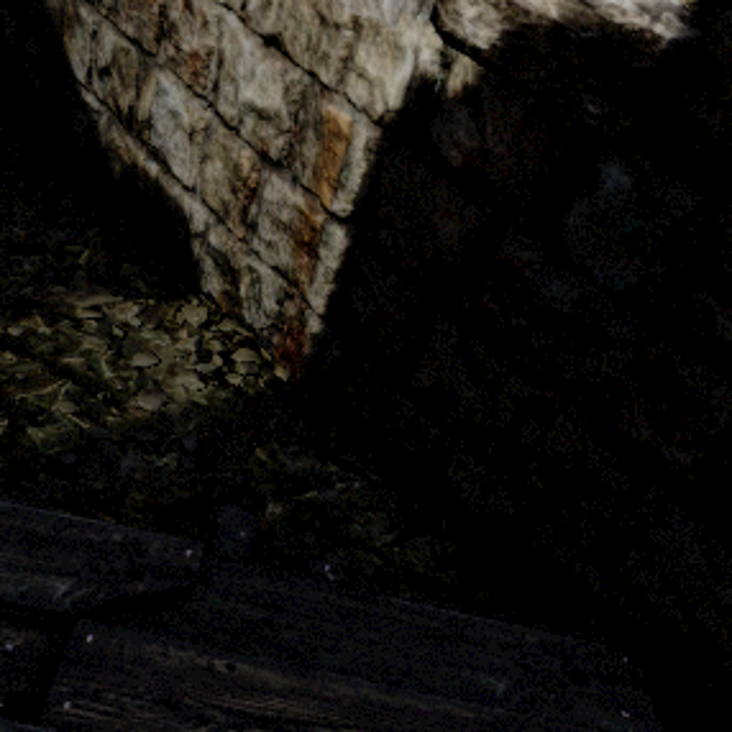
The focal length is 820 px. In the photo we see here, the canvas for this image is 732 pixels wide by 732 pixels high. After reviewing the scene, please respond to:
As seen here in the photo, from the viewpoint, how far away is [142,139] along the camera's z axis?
15.3 ft

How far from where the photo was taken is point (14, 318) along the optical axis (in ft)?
13.1

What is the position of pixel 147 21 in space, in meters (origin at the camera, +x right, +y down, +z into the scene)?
(-1.13, -1.79, 4.37)

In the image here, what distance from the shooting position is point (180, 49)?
421cm

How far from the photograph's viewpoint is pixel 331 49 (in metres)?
3.46

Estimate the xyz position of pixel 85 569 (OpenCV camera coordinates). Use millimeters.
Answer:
(-886, 649, 2611)

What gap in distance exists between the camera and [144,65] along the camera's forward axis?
14.7 ft

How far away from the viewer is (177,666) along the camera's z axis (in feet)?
7.92

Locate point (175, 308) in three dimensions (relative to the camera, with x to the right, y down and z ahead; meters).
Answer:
(-1.02, -0.30, 4.44)

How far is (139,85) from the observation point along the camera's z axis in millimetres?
4555

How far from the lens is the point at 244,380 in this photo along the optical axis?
4043 millimetres

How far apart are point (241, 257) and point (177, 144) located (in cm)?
73

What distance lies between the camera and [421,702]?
2.57m
